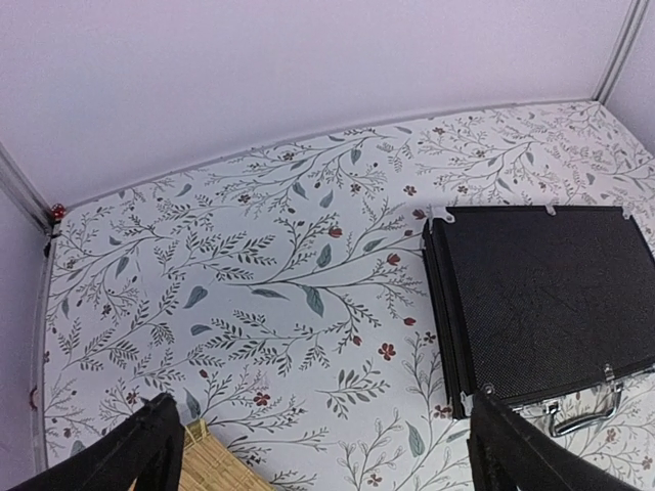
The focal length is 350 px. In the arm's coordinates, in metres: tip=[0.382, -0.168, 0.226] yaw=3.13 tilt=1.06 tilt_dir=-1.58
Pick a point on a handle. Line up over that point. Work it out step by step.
Handle: pixel (576, 423)
Spot straight below the gripper: (329, 442)
Gap right in the image ≈ 0.251 m
Gap up in the image ≈ -0.017 m (measured parallel to the ground, though from here the point appears above the landing spot)
Image right, in the arm's axes = (cos(yaw), sin(yaw)) = (cos(3.13), sin(3.13)) = (-1.000, 0.012)
Image up, in the arm's axes = (-sin(yaw), cos(yaw)) = (-0.012, -1.000)
Move = gap right × image right + gap up × image up = 0.251 × (-1.000, 0.012) + (-0.017) × (-0.012, -1.000) = (-0.251, 0.020) m
Target = tip + move = (0.382, -0.168) + (-0.251, 0.020) = (0.131, -0.148) m
Distance to move = √((-0.251)² + 0.020²) = 0.252 m
Lined up to begin with (within 0.02 m)? 0.252 ≥ 0.02, so no
